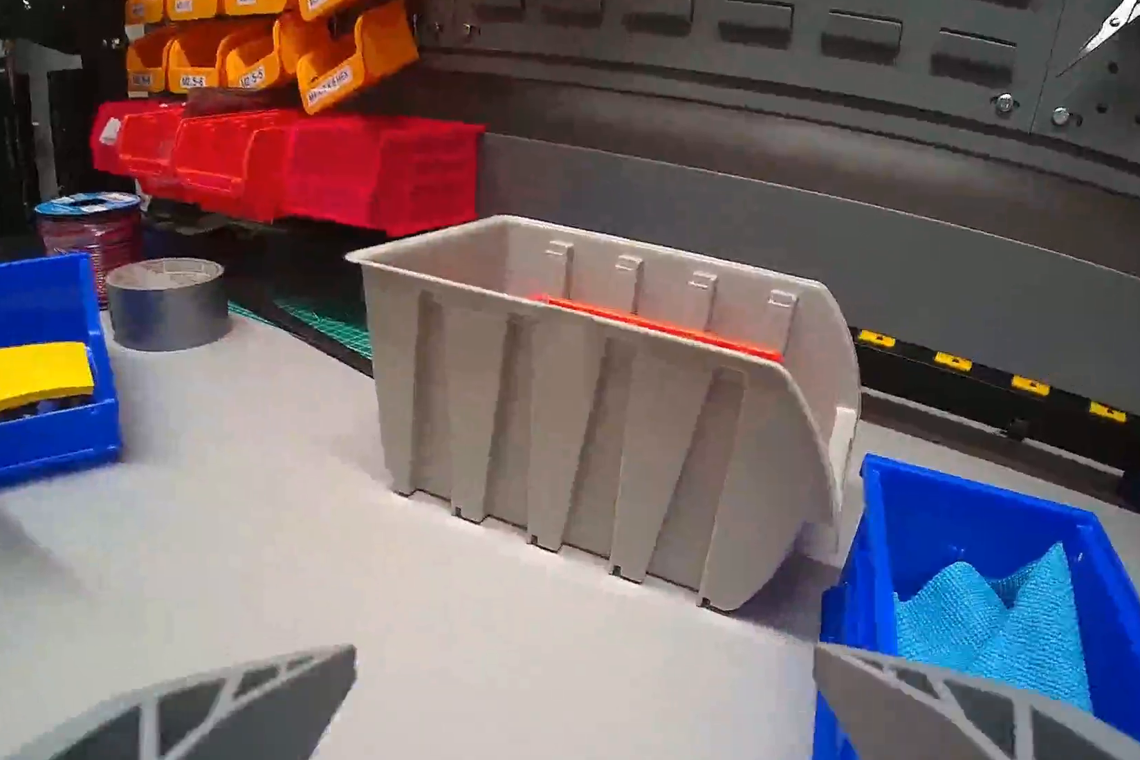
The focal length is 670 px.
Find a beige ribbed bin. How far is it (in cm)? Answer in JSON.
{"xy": [673, 457], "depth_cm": 29.0}
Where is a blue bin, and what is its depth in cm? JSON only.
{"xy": [925, 518], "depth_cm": 28.9}
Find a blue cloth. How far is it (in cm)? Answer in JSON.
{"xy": [1011, 628], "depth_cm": 25.7}
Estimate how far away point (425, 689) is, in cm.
25.9
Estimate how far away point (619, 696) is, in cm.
27.3
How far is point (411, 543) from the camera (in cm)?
33.6
